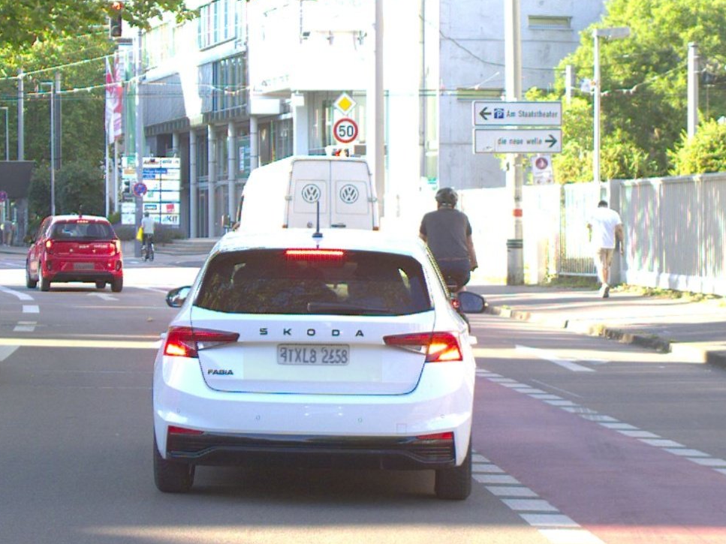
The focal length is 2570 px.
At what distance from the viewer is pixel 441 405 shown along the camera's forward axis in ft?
42.5

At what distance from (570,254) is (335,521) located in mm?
40172

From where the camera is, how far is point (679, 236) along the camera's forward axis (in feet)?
147

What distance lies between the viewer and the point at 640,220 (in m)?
44.4

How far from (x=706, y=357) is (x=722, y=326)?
4754 millimetres

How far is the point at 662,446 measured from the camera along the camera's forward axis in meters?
17.9

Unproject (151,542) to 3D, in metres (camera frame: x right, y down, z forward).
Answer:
(-0.99, 1.25, 11.96)

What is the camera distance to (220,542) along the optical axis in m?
11.8

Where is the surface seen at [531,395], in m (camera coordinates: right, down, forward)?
(1.45, 1.06, 22.24)

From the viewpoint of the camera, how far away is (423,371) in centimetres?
1300

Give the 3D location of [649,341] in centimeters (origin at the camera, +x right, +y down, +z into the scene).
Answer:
(360, 86, 3251)

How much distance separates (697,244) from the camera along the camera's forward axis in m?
43.5

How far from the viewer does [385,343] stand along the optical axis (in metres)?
13.0

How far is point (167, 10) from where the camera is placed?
32.7 meters

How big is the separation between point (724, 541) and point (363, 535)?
1.77m
